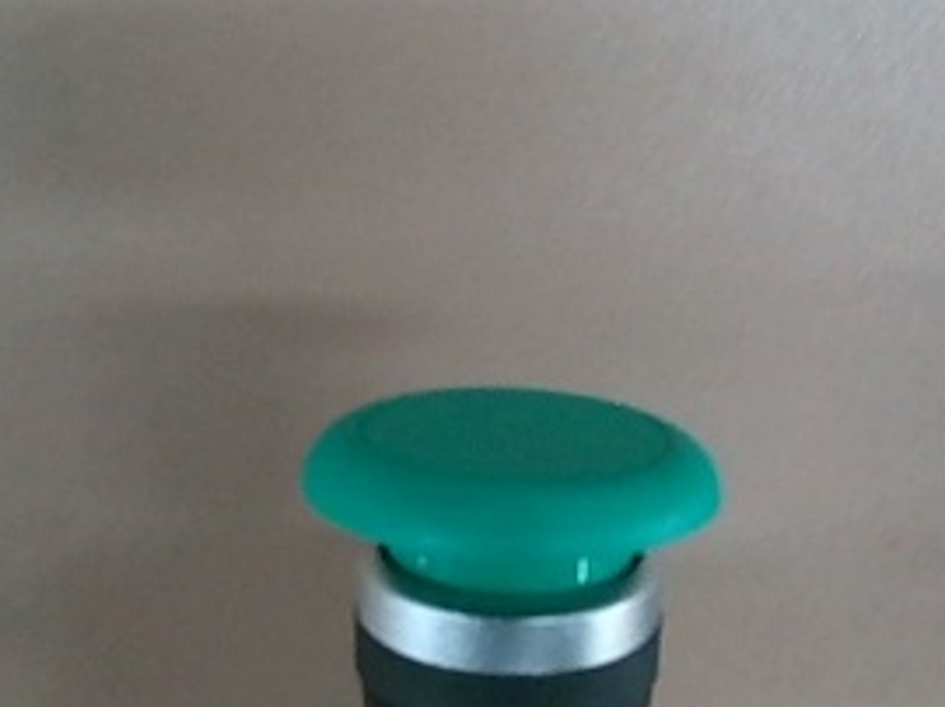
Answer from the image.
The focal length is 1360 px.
the green-capped button at pixel (512, 495) est. width - 0.04 m
